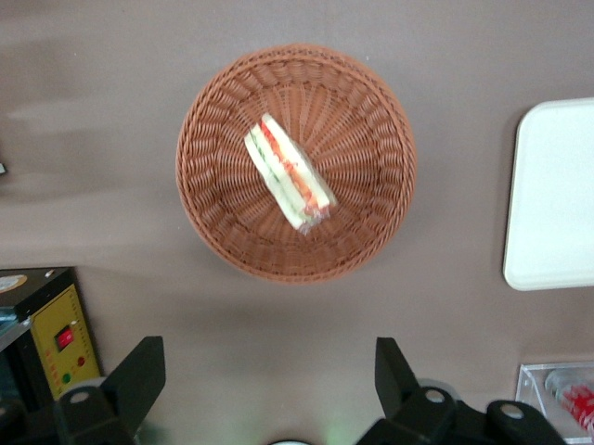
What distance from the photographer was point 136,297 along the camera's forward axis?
0.557m

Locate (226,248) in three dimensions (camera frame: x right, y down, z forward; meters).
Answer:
(-0.096, 0.029, 0.476)

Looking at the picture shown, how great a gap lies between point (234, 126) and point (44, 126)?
258 mm

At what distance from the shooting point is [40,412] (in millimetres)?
103

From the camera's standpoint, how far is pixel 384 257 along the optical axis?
531mm

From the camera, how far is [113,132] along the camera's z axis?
0.478 m

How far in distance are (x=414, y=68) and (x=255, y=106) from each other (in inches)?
8.06

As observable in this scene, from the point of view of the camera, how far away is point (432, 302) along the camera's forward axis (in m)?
0.554

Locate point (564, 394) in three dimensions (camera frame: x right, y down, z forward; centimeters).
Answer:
(41.1, 25.9, 55.6)

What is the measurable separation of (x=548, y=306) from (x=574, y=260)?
80 millimetres

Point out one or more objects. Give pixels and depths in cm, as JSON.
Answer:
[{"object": "round reddish-brown wicker basket", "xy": [209, 218], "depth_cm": 47.3}]

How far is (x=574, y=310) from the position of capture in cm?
55.5

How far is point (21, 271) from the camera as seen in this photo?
1.716 ft

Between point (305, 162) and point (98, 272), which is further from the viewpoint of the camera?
point (98, 272)

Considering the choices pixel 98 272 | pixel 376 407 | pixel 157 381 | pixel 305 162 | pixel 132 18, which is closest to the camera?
pixel 157 381

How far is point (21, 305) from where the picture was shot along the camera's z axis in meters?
0.435

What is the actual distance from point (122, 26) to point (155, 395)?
0.462 meters
